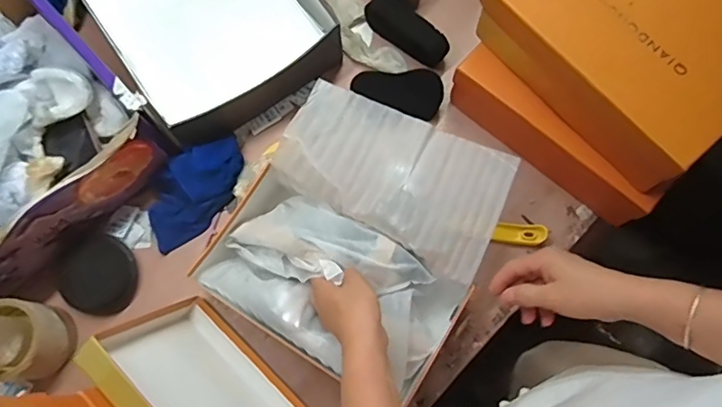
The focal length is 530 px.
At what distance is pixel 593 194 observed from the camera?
26.24 inches

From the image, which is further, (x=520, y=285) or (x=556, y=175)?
(x=556, y=175)

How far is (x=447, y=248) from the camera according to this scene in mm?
602

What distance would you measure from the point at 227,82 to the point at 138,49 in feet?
0.399

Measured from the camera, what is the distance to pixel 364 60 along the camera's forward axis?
2.499ft

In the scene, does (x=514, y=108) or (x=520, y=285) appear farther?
(x=514, y=108)

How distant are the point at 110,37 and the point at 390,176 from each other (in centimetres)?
41.3

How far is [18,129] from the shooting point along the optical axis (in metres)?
0.687

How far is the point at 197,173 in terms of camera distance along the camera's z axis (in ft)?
2.168

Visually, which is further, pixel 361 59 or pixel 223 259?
pixel 361 59

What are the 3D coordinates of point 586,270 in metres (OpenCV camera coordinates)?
(0.213, 0.064, 0.501)

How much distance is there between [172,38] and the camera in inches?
28.10

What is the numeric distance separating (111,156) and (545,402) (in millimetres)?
520

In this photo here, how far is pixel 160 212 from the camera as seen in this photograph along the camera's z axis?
69.7cm

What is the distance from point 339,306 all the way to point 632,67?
15.50 inches

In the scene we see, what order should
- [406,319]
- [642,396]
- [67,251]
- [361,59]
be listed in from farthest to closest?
[361,59], [67,251], [406,319], [642,396]

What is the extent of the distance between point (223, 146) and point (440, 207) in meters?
0.295

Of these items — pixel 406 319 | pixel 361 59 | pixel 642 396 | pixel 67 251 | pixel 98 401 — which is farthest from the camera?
pixel 361 59

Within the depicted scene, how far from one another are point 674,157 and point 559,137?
141 millimetres

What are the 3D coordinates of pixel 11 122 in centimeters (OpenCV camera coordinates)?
(-44.3, -10.3, 68.2)

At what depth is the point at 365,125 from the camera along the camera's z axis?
25.24 inches

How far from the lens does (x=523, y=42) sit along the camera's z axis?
603 millimetres

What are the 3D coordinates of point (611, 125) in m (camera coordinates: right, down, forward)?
(0.272, -0.085, 0.575)
